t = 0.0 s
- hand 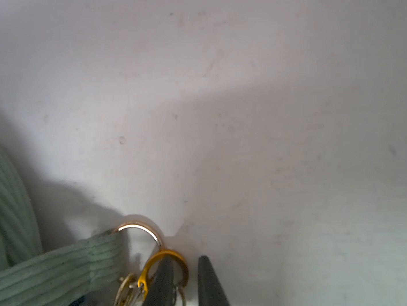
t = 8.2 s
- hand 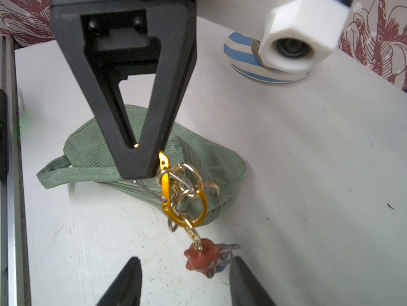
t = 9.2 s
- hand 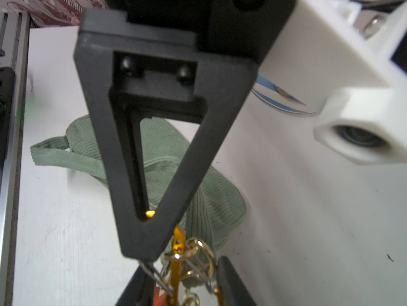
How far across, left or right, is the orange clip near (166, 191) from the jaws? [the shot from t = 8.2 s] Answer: 1.1 cm to the left.
